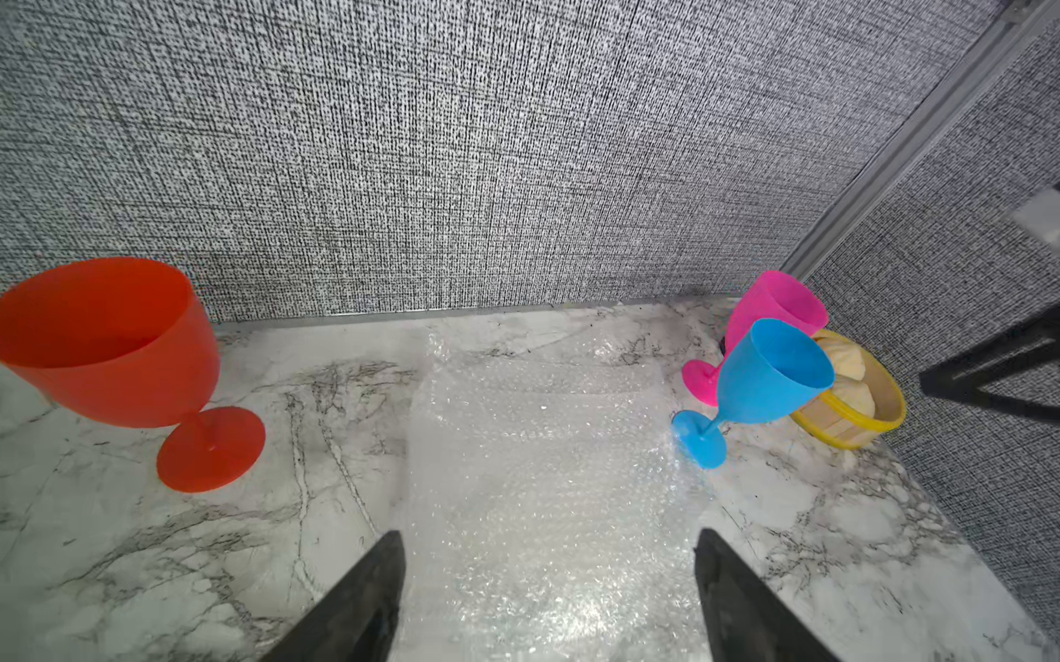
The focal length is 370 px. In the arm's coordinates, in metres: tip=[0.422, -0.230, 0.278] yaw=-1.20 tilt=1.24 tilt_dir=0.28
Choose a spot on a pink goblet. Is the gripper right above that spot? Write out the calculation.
Pink goblet: at (768, 303)
Going straight down, the gripper lands at: (451, 654)
Error right in the image: about 0.277 m
Error up in the image: about 0.270 m
Image right, in the arm's axes = (cos(yaw), sin(yaw)) = (cos(-1.20), sin(-1.20)) = (0.362, -0.932)
Image up, in the arm's axes = (-sin(yaw), cos(yaw)) = (0.932, 0.362)
Move = error right * image right + error up * image up = 0.277 * (0.362, -0.932) + 0.270 * (0.932, 0.362) = (0.352, -0.160) m
New position = tip + move = (0.422, -0.230) + (0.352, -0.160) = (0.774, -0.390) m
Length of the move = sqrt(0.352^2 + (-0.160)^2) = 0.387 m
Lined up (within 0.02 m)? 0.387 >= 0.02, so no
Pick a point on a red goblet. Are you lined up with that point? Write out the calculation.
Red goblet: at (114, 343)
Going straight down, the gripper lands at: (451, 654)
Error right in the image: about -0.246 m
Error up in the image: about 0.131 m
Image right, in the arm's axes = (cos(yaw), sin(yaw)) = (cos(-1.20), sin(-1.20)) = (0.362, -0.932)
Image up, in the arm's axes = (-sin(yaw), cos(yaw)) = (0.932, 0.362)
Move = error right * image right + error up * image up = -0.246 * (0.362, -0.932) + 0.131 * (0.932, 0.362) = (0.033, 0.277) m
New position = tip + move = (0.422, -0.230) + (0.033, 0.277) = (0.455, 0.047) m
Length of the move = sqrt(0.033^2 + 0.277^2) = 0.279 m
Lined up (within 0.02 m)? 0.279 >= 0.02, so no
